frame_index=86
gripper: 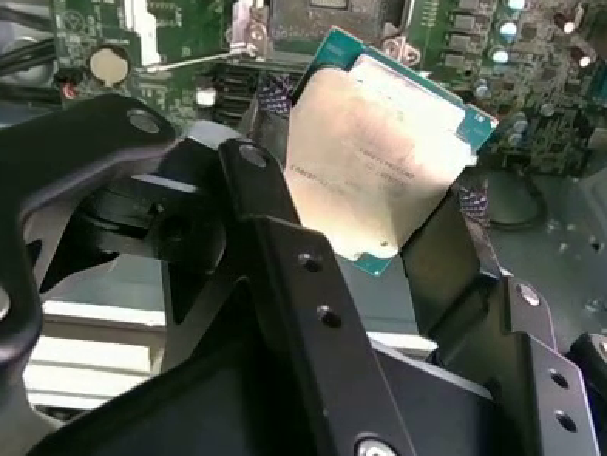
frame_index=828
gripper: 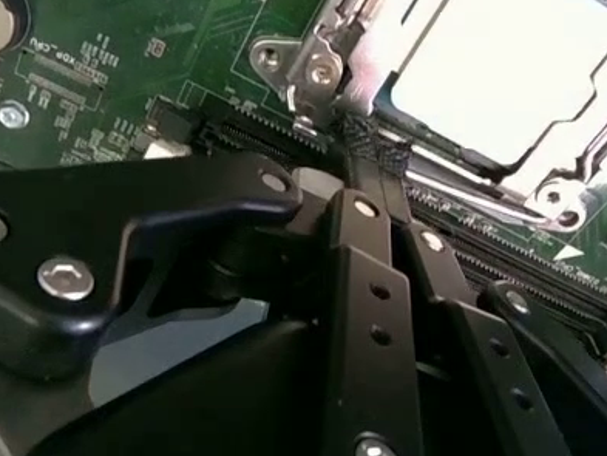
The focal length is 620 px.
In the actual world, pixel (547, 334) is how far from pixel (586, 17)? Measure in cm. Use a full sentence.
A string stretched from pixel (547, 334) to pixel (586, 17) would measure 7.2 cm.
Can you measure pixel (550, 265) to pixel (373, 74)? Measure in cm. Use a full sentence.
As the crow flies, pixel (550, 265) to pixel (373, 74) is 8.2 cm.
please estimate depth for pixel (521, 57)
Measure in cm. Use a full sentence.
Pixel (521, 57) sits 13.8 cm from the camera.
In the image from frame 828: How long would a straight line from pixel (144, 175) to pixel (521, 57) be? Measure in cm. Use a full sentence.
The distance of pixel (144, 175) from pixel (521, 57) is about 9.1 cm.
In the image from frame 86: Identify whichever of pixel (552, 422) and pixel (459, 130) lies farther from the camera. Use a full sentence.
Between pixel (552, 422) and pixel (459, 130), the object deeper in the scene is pixel (459, 130).
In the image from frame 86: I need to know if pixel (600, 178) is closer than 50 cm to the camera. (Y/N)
Y.
